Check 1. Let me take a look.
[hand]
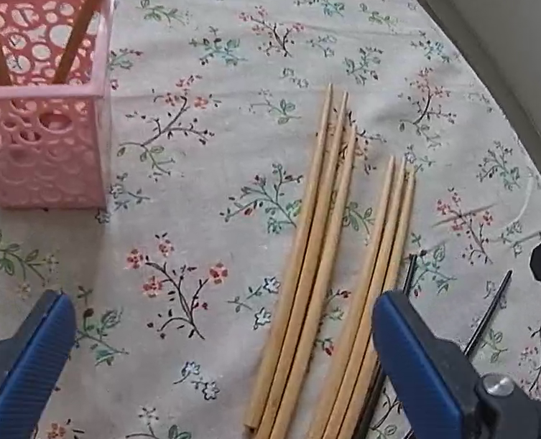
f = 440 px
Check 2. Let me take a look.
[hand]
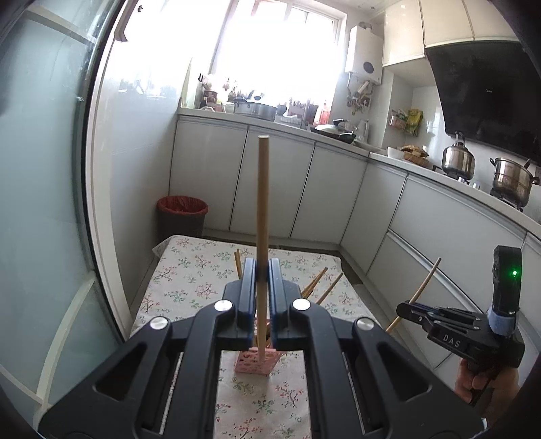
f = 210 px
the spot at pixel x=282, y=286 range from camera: 9.4 cm
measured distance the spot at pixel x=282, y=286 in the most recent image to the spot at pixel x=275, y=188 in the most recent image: 113.3 cm
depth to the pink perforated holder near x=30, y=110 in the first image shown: 15.2 cm
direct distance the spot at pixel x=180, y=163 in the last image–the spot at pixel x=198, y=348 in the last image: 115.6 cm
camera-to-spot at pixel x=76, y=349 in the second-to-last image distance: 19.6 cm
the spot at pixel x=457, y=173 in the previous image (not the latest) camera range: 30.6 cm
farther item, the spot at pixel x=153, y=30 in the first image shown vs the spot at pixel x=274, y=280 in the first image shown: the spot at pixel x=153, y=30 in the first image shown
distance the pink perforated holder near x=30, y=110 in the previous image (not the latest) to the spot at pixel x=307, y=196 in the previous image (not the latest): 16.1 cm
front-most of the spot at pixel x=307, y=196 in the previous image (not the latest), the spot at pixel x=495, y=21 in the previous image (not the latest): the spot at pixel x=307, y=196 in the previous image (not the latest)
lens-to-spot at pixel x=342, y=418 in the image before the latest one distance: 20.8 cm
